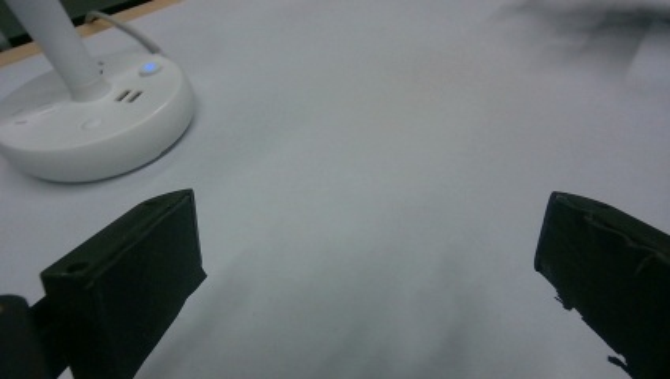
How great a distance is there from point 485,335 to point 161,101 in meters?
0.223

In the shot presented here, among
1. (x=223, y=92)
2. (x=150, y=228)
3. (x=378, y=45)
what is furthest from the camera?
(x=378, y=45)

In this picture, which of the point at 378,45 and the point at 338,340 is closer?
the point at 338,340

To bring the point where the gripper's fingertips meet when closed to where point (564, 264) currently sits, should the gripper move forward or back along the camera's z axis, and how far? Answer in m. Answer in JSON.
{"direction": "back", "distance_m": 0.034}

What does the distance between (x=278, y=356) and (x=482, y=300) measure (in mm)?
92

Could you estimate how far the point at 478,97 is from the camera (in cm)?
25.8

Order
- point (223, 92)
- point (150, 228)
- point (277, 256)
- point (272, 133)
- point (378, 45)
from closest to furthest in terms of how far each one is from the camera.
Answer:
1. point (150, 228)
2. point (277, 256)
3. point (272, 133)
4. point (223, 92)
5. point (378, 45)

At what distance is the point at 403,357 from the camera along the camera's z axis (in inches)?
5.44

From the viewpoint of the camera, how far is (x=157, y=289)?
72mm

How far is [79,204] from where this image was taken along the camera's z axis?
0.655ft

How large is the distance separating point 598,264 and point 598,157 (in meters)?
0.180

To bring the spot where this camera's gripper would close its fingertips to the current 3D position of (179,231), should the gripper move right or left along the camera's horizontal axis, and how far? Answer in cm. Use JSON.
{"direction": "left", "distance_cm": 4.5}

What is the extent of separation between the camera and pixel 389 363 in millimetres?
137

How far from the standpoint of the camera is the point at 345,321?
5.87 inches

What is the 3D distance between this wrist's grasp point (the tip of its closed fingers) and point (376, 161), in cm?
10.6

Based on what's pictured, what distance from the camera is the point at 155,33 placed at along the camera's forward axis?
35.6 cm

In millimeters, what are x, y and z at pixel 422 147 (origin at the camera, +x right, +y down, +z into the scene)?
(57, -27, 223)

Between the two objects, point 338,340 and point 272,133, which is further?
point 272,133

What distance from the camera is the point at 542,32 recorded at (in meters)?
0.326

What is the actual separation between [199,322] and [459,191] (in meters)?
0.150

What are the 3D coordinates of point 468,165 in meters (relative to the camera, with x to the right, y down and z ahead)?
(0.082, -0.015, 0.210)

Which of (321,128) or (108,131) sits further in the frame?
(321,128)

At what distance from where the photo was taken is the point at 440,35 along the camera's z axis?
330mm

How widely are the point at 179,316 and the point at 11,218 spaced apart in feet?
0.422

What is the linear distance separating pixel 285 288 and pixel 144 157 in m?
0.128

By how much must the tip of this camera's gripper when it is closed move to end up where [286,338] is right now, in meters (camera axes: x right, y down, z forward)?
(-0.030, 0.056, 0.031)

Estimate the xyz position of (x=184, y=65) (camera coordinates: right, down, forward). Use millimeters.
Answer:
(-137, -113, 309)
